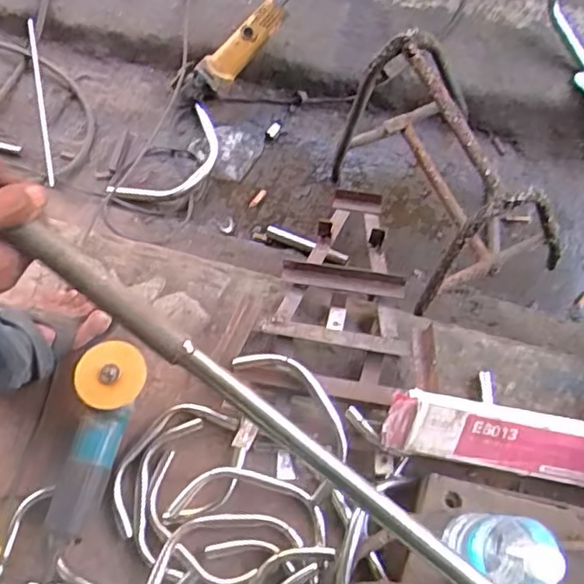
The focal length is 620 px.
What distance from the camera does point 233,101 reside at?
1.281m

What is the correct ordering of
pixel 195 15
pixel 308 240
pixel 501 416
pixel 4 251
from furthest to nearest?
pixel 195 15 → pixel 308 240 → pixel 501 416 → pixel 4 251

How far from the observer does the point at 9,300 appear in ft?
3.300

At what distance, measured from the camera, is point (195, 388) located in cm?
92.4

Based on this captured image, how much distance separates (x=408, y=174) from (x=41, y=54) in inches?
32.29

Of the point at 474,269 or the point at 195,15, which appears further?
the point at 195,15

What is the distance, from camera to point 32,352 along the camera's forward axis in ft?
2.924

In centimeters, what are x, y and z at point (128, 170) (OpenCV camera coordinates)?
(-33.1, -24.6, 125.4)

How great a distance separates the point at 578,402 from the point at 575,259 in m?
0.350

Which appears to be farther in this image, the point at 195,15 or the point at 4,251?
the point at 195,15

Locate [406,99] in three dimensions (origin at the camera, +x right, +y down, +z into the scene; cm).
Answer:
(23.1, -39.1, 125.9)

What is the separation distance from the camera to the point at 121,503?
2.911ft

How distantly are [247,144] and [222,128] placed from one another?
62 millimetres

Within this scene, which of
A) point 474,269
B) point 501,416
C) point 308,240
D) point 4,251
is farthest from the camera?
point 308,240

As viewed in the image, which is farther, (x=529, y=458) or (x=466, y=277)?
(x=466, y=277)

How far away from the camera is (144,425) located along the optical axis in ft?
3.013

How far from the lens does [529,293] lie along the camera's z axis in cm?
113.7

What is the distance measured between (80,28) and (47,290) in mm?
657

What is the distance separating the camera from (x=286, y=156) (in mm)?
1267

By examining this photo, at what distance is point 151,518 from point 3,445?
0.839 feet

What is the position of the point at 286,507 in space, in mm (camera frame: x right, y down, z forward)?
(-7, 302, 872)

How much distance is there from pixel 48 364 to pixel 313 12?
899 millimetres

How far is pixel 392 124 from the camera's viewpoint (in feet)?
3.733
